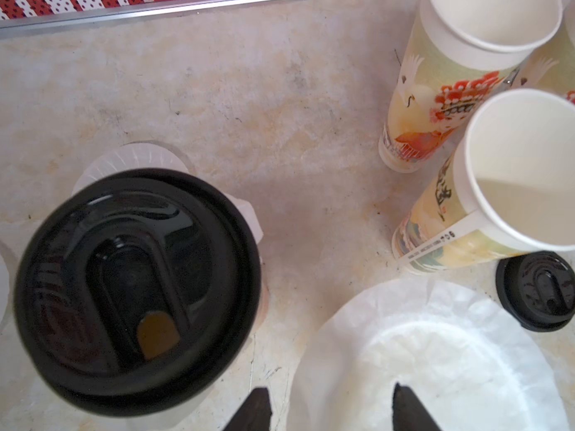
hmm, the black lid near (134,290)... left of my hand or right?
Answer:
left
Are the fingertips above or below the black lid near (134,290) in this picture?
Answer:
below
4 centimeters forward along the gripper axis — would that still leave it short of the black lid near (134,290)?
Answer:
nope
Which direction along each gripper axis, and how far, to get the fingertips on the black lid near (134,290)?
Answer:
6.8 centimeters to the left; 3.0 centimeters up; 1.8 centimeters forward
